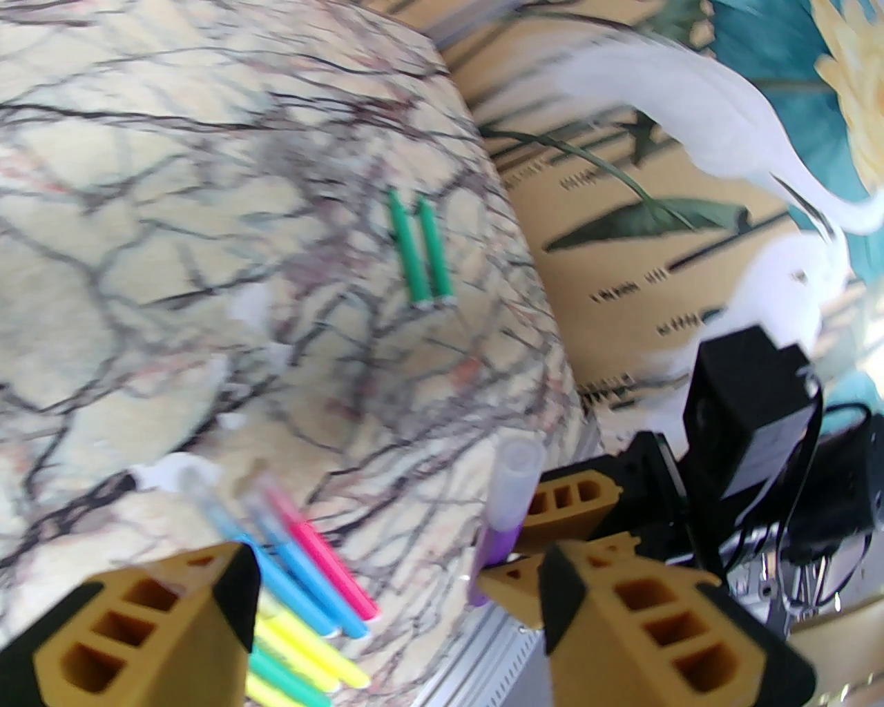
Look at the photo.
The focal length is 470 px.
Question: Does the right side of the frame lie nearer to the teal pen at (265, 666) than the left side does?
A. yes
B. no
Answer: B

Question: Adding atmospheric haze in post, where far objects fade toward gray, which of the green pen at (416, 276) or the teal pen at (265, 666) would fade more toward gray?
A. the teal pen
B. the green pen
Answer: B

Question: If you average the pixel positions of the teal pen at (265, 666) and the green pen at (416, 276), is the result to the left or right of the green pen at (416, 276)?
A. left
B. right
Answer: A

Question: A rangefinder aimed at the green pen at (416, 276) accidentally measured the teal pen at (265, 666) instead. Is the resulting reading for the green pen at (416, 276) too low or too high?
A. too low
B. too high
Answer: A

